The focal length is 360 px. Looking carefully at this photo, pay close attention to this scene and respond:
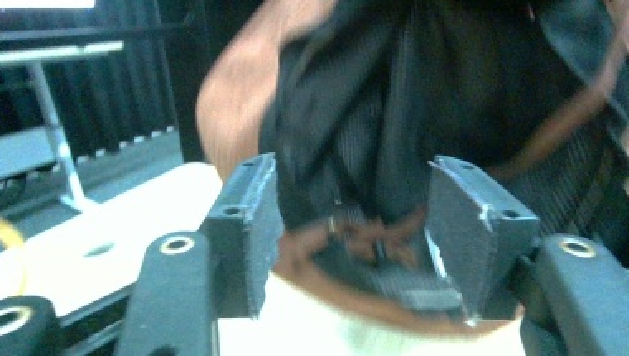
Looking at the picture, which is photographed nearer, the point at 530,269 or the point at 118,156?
the point at 530,269

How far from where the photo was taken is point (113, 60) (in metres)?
2.163

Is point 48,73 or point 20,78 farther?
point 48,73

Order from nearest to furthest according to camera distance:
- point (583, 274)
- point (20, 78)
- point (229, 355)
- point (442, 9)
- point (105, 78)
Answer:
point (583, 274), point (442, 9), point (229, 355), point (20, 78), point (105, 78)

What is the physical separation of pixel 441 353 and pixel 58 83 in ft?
7.574

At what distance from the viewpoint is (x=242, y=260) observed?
0.243ft

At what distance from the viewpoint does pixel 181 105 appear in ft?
4.935

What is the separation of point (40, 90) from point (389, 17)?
5.744 ft

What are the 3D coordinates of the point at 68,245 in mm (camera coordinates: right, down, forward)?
(-308, 85, 455)

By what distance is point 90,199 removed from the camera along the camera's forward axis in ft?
5.795

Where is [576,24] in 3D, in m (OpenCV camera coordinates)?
(0.143, -0.084, 0.190)

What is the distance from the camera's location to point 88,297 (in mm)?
377

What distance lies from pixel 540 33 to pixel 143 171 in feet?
7.121

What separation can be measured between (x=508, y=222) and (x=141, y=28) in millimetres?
1380

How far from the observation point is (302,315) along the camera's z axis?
1.163 ft

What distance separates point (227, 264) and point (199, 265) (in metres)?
0.012

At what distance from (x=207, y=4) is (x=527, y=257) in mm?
1432

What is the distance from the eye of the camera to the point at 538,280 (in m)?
0.066

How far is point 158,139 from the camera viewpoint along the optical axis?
8.257 feet

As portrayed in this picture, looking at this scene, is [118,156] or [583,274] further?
[118,156]

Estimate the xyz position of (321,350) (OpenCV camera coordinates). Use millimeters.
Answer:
(7, 152, 319)

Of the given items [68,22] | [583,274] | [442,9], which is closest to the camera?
[583,274]

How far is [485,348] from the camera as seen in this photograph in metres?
0.312
